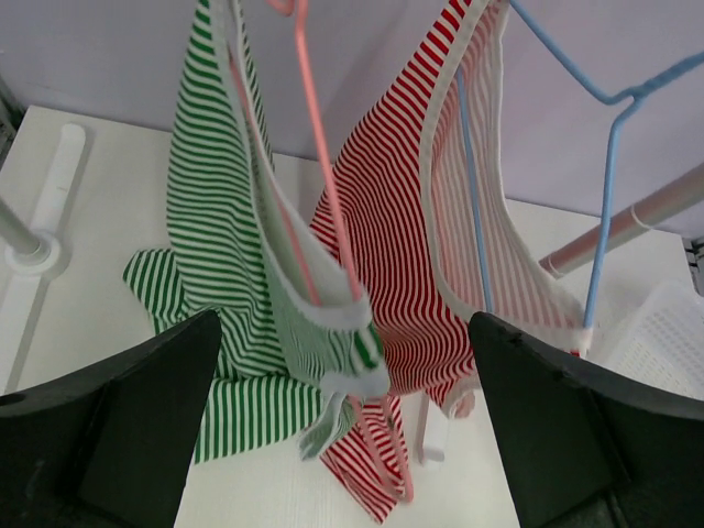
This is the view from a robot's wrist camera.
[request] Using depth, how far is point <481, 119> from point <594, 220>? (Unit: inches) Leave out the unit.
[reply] 22.6
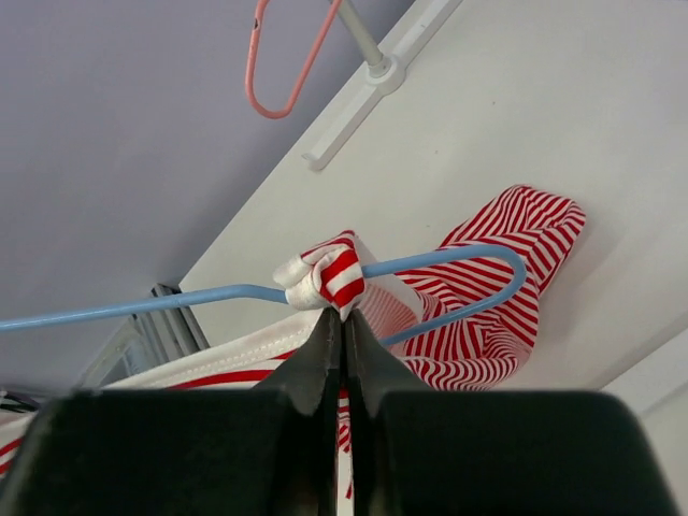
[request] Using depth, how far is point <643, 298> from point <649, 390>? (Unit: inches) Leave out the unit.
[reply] 3.3
